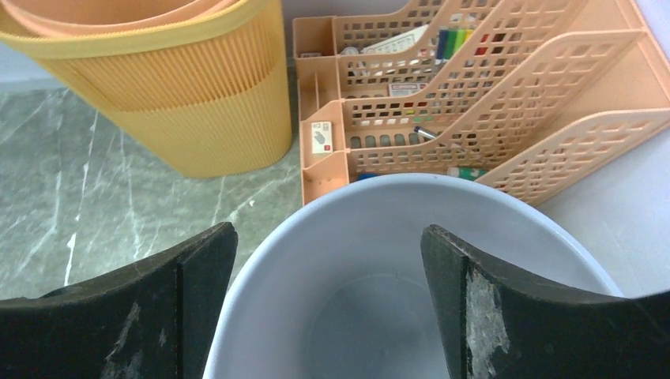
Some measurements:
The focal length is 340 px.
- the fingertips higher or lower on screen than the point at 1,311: Higher.
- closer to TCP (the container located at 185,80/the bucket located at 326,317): The container.
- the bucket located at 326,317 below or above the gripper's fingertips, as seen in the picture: Below.
